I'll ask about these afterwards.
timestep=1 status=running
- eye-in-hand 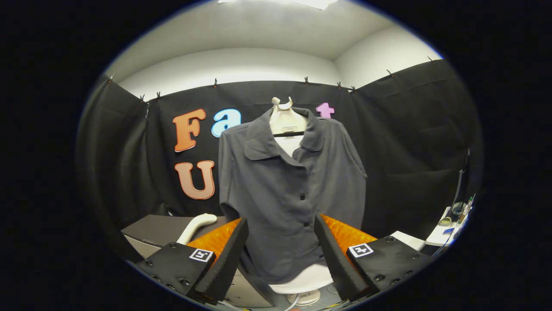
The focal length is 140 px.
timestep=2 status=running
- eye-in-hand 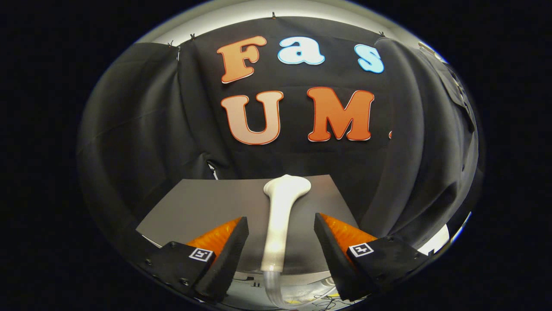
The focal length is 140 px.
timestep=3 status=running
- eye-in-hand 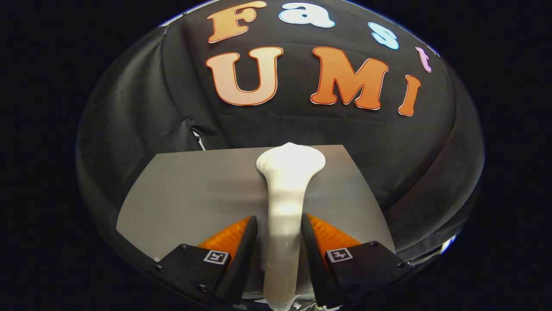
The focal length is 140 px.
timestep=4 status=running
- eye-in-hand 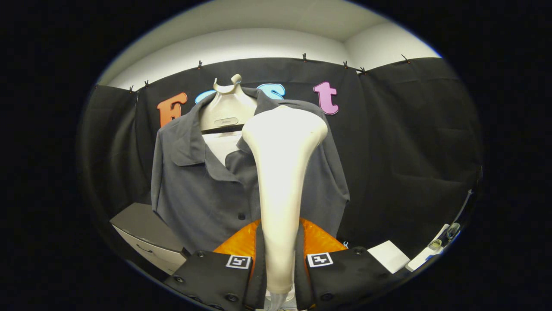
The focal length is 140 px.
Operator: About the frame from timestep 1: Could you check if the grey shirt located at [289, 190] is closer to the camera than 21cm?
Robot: no
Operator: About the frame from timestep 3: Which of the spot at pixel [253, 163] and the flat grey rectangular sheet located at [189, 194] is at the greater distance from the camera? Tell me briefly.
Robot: The spot at pixel [253, 163] is farther.
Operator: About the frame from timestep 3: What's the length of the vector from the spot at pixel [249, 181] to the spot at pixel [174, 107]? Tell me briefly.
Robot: Close to 74.6cm.
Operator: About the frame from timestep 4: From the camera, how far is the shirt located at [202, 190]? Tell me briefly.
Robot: I'd say 23.3cm.
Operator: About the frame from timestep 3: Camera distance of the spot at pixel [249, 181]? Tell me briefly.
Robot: The camera is 21.8cm from the spot at pixel [249, 181].
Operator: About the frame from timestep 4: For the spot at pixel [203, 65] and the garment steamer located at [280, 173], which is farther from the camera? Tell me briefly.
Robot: The spot at pixel [203, 65], I'd say.
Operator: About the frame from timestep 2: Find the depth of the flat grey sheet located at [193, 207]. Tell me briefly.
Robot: Maybe 29.6cm.
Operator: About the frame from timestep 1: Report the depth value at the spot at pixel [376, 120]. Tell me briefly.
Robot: That's 100.0cm.
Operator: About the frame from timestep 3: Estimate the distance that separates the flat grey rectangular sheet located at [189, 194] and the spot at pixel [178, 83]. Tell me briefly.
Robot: They're about 71.6cm apart.
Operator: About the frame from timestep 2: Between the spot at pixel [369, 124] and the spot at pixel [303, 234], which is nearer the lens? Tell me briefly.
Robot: Looks like the spot at pixel [303, 234].
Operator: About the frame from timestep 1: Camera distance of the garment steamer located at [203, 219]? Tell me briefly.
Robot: About 47.1cm from the camera.
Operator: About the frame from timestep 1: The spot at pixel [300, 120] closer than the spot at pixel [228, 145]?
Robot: no
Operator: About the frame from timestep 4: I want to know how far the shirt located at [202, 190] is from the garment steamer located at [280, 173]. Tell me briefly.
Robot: The distance is about 19.6cm.
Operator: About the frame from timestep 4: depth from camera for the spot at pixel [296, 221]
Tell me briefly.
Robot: The spot at pixel [296, 221] sits about 11.6cm away.
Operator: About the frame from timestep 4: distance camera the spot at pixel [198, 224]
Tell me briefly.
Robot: 23.7cm from the camera.
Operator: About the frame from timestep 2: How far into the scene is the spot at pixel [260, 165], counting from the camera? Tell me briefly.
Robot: Its depth is about 89.1cm.
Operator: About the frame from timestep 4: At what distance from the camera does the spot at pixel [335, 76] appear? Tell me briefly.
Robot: Its depth is about 83.2cm.
